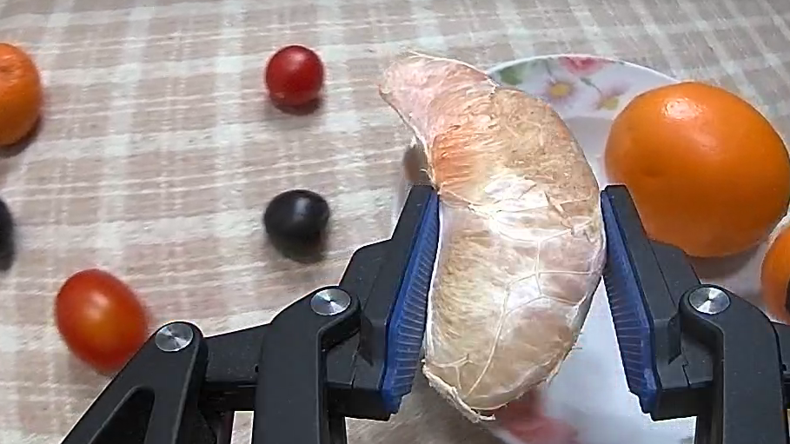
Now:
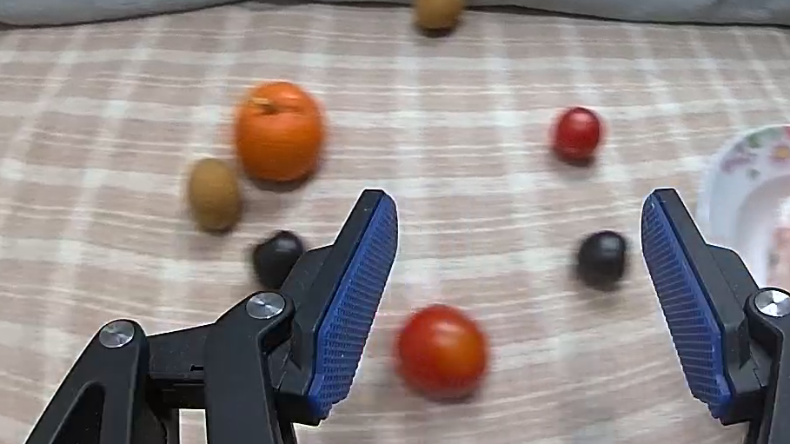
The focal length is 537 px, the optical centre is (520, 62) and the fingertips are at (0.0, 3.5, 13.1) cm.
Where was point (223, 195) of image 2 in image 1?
out of view
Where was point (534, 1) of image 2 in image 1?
out of view
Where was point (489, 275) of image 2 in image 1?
[178, 240]
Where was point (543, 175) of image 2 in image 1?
[255, 126]
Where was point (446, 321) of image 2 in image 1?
[97, 290]
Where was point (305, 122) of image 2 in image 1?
[14, 83]
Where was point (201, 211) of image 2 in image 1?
out of view
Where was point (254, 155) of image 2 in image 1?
out of view
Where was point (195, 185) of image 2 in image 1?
out of view
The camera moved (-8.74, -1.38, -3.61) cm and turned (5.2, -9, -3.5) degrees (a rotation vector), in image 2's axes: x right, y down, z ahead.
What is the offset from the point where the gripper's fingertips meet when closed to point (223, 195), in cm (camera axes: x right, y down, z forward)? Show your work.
In image 1: out of view, so can't triangulate
Estimated depth ~ 17.7 cm
Right of the camera ~ -11.3 cm
Down from the camera ~ 5.0 cm
From the fingertips = (right, down, depth) - fingertips = (-11.3, 5.0, 17.7) - (0.0, 3.5, 13.1) = (-11.3, 1.5, 4.6) cm
If I closed now, would that point be between the fingertips? no
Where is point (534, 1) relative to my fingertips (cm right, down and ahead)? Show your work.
In image 1: out of view, so can't triangulate
Estimated depth ~ 32.6 cm
Right of the camera = (x - centre x) * depth / focal length = (534 - 520) * 32.6 / 537 = 0.8 cm
Down from the camera = (y - centre y) * depth / focal length = (1 - 62) * 32.6 / 537 = -3.7 cm
From the fingertips = (right, down, depth) - fingertips = (0.8, -3.7, 32.6) - (0.0, 3.5, 13.1) = (0.8, -7.2, 19.5) cm
If I closed now, would that point be between the fingertips? no
